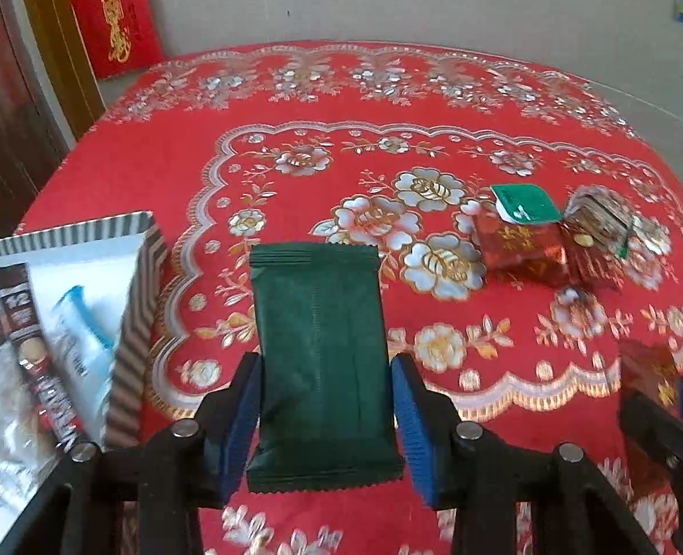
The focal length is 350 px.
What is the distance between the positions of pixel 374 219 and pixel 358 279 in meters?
0.123

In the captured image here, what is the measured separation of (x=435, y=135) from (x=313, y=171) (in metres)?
0.135

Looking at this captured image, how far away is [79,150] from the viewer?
0.323 metres

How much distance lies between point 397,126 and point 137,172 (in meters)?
0.260

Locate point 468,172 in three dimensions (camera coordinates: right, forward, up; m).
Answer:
(0.113, 0.290, 0.093)

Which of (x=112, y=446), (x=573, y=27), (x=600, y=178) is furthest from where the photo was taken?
(x=573, y=27)

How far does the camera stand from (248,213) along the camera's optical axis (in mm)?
252

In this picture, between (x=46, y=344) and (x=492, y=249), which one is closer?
(x=46, y=344)

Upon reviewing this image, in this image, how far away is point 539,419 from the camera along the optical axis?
167 millimetres

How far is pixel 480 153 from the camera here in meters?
0.309

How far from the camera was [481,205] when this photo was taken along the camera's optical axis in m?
0.265

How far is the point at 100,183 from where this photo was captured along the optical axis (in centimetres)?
28.1

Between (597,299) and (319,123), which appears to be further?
(319,123)

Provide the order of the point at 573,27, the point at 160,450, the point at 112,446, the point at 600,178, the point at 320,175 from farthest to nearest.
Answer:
the point at 573,27, the point at 600,178, the point at 320,175, the point at 112,446, the point at 160,450

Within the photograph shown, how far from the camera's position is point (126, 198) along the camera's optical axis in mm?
266

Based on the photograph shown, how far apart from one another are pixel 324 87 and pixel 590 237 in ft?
1.079

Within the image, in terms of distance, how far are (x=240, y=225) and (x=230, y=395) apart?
173mm

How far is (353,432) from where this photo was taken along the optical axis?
4.27 inches

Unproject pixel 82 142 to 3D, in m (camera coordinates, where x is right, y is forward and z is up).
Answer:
(-0.324, 0.333, 0.171)

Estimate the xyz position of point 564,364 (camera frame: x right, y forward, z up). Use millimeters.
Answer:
(140, 186, -55)

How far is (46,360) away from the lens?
13.2 centimetres

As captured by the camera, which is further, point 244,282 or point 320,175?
point 320,175

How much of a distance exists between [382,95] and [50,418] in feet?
1.389
